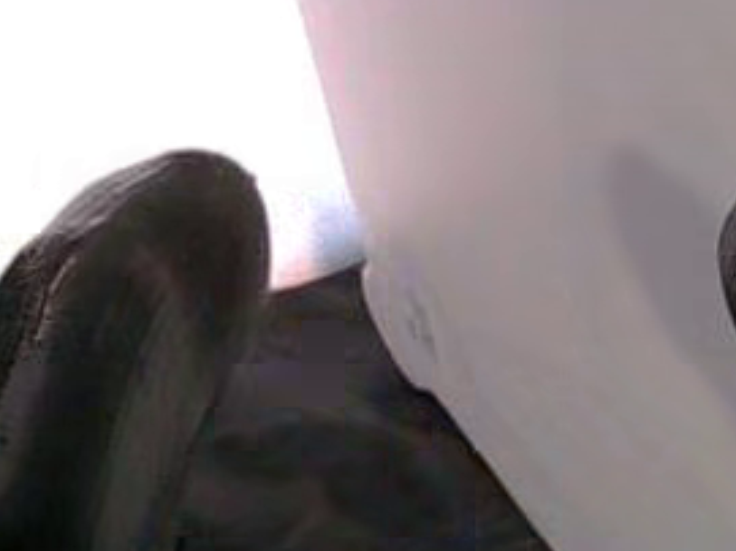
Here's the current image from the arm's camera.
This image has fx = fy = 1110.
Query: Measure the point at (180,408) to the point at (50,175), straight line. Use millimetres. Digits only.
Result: 346
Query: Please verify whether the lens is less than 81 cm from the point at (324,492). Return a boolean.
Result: True
